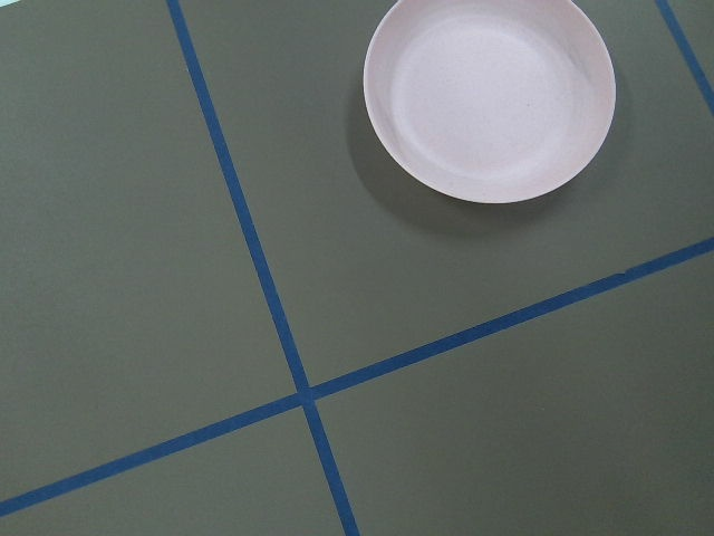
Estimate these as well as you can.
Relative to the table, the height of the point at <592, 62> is 16mm.
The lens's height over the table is 410mm.
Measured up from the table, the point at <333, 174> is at 0mm.
